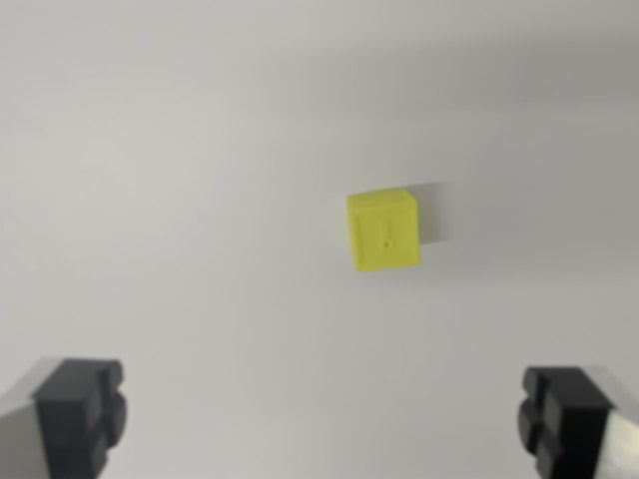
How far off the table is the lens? around 44.1cm
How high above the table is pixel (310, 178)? around 0.0cm
